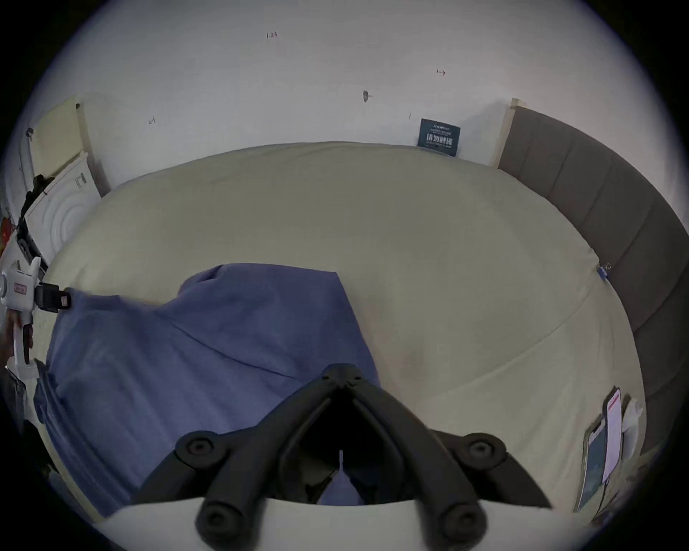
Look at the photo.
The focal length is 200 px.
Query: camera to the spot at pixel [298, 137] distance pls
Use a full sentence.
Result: The distance from the camera to the spot at pixel [298, 137] is 0.662 m.
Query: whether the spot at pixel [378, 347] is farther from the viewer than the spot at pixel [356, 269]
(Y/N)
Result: N
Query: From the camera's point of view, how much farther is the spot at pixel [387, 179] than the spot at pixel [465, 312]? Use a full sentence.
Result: Relative to the camera, the spot at pixel [387, 179] is deeper than the spot at pixel [465, 312] by 0.204 m.
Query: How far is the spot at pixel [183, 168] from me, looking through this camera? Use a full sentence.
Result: The depth of the spot at pixel [183, 168] is 0.566 m.
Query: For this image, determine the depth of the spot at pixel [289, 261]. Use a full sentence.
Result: The photo places the spot at pixel [289, 261] at a depth of 0.224 m.
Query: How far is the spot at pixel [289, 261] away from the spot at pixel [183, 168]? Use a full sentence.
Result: The distance of the spot at pixel [289, 261] from the spot at pixel [183, 168] is about 0.785 m.
